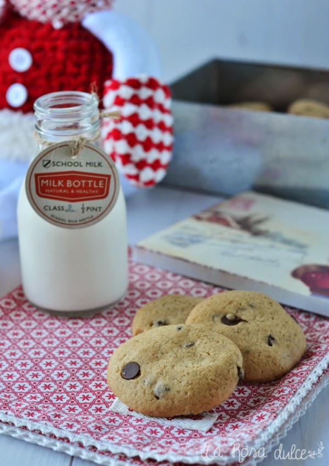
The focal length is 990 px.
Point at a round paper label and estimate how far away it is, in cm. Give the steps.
Pixel: (72, 185)
Opposite edges: (25, 183), (118, 187)
Span in pixels = √((118 − 25)² + (187 − 183)²) = 93 px
Physical span ≈ 4.7 cm
Distance = focal length × physical span ÷ span in pixels = 990 × 4.7 ÷ 93 = 50.0 cm
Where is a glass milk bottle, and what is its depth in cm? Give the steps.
Pixel: (72, 211)
Opposite edges: (65, 91), (75, 313)
Span in pixels = √((75 − 65)² + (313 − 91)²) = 222 px
Physical span ≈ 11.4 cm
Distance = focal length × physical span ÷ span in pixels = 990 × 11.4 ÷ 222 = 50.8 cm
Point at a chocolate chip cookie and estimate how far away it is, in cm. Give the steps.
Pixel: (174, 370)
Opposite edges: (107, 376), (241, 363)
Span in pixels = √((241 − 107)² + (376 − 363)²) = 135 px
Physical span ≈ 6.0 cm
Distance = focal length × physical span ÷ span in pixels = 990 × 6.0 ÷ 135 = 44.0 cm
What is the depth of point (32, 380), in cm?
47.7
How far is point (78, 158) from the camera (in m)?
0.504
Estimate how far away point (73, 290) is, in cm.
52.2
